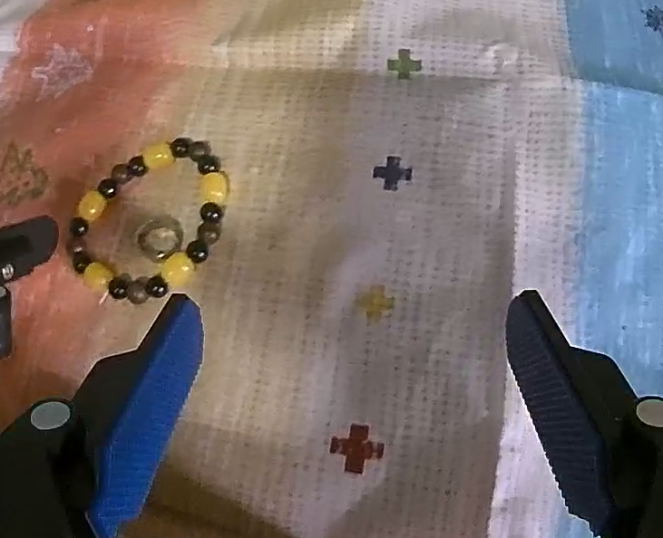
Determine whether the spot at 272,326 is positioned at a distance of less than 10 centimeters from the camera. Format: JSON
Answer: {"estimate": false}
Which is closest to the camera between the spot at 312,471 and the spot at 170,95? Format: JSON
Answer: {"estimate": "spot at 312,471"}
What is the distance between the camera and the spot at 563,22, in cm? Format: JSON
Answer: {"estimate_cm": 25.0}
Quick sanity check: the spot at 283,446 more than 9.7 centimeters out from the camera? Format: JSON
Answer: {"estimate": true}
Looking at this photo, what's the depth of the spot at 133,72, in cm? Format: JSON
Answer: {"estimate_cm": 26.9}
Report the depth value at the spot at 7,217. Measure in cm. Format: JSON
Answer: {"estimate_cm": 24.9}
